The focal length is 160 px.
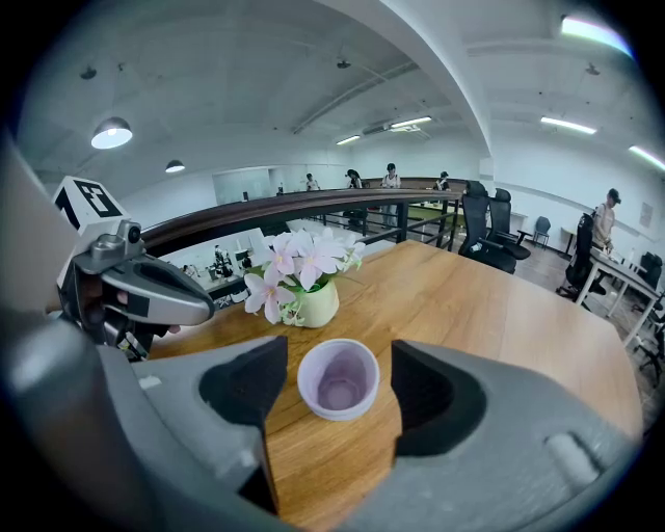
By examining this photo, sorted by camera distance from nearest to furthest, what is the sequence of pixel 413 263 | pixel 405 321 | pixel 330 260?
pixel 330 260 → pixel 405 321 → pixel 413 263

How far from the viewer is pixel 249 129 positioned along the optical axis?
12.155 feet

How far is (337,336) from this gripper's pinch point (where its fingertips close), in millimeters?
187

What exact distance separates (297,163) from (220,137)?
2.730 metres

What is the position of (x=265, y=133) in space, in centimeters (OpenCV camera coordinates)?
(-235.9, -427.5, 407.3)

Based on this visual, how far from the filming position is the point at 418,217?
6.575 feet

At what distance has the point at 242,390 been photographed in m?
0.047

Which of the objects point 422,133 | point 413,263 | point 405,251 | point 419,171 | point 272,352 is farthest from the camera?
point 419,171

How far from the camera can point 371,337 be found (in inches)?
10.52

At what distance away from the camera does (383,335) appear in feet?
0.885

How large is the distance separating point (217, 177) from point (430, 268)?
6057 mm

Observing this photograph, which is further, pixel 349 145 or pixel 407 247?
pixel 349 145

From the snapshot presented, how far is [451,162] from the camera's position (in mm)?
3602

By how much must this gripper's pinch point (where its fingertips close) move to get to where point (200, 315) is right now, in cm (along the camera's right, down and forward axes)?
(-11.9, -0.4, 0.7)

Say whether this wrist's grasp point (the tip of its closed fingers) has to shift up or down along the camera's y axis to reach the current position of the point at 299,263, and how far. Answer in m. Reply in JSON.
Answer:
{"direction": "up", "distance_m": 0.052}

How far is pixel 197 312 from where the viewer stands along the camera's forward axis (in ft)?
0.367

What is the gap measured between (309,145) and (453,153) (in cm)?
491.4

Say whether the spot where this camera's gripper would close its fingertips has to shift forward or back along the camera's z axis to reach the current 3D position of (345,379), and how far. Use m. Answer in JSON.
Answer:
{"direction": "forward", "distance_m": 0.068}

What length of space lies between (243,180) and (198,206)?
1.697m

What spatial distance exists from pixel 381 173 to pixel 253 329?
6.316 m

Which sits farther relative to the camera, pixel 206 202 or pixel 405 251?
pixel 206 202

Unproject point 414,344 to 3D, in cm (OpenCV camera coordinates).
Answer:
(4.3, 4.5, 7.6)

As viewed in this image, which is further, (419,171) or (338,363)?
(419,171)

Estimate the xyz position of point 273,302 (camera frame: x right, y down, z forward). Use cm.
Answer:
(-8.0, 5.2, 18.9)

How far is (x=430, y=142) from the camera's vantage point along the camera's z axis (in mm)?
3784

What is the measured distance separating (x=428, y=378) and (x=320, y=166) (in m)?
6.589

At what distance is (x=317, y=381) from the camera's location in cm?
16.1
